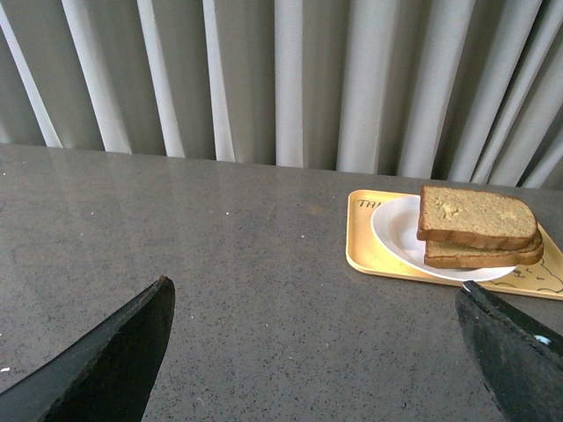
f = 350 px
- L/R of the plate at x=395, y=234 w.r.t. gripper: right
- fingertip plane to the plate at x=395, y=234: 35.7 cm
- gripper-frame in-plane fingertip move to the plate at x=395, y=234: 16.0 cm right, 21.3 cm down
